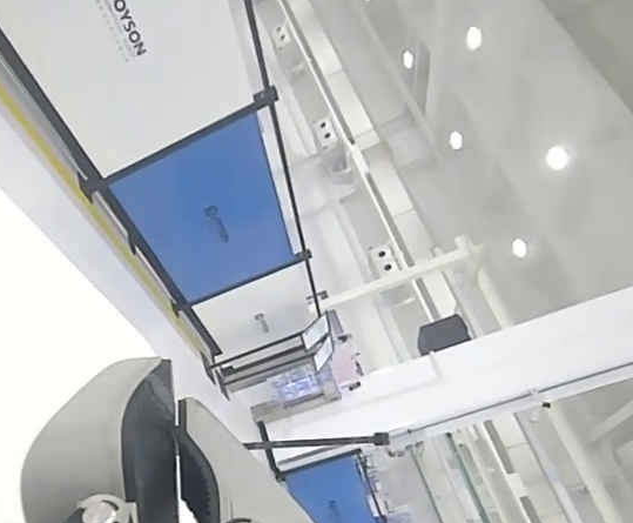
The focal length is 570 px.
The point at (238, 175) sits 296 centimetres from the camera.
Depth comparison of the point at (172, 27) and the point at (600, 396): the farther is the point at (600, 396).
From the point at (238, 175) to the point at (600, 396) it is 410 centimetres.
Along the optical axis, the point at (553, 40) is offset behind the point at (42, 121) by 274 centimetres.
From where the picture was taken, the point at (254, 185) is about 304 centimetres away.
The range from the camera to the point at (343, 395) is 445 centimetres.
